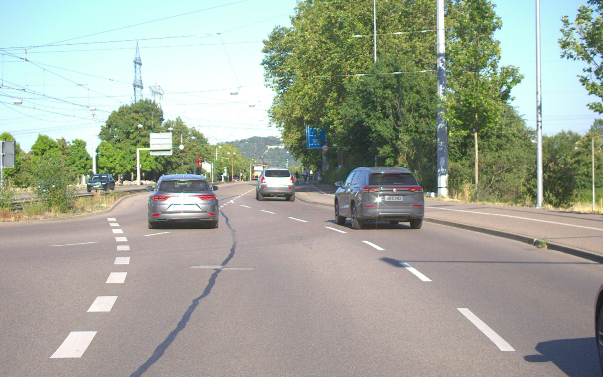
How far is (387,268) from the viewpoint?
1685 cm

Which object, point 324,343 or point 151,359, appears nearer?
point 151,359

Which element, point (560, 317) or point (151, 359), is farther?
point (560, 317)

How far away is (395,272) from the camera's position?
16.2 m

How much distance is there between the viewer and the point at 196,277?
1563 centimetres

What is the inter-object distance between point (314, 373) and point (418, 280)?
279 inches

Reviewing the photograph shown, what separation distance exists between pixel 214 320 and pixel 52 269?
21.1 feet

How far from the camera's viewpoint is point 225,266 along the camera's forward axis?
57.3 ft

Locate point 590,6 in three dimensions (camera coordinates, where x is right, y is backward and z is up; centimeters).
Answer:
(868, -3206, 529)

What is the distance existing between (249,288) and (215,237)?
33.7 ft

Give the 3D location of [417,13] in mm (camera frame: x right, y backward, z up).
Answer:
(7422, -67901, 10720)

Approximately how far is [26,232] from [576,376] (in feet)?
66.0

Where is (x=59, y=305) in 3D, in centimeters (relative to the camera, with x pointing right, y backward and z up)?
(-281, -1259, -140)

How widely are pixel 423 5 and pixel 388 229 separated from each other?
37.3 m

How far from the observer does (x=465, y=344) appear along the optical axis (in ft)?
31.8

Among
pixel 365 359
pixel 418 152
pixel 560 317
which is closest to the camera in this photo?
pixel 365 359

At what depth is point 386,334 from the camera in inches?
403

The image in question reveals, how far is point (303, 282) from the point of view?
593 inches

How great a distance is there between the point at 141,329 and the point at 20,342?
1341 millimetres

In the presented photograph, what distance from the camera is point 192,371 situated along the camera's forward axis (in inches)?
326

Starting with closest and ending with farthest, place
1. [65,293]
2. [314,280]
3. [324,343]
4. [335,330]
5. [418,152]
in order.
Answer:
[324,343] < [335,330] < [65,293] < [314,280] < [418,152]

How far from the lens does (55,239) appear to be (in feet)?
78.7

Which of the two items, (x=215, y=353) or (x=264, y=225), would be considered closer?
(x=215, y=353)
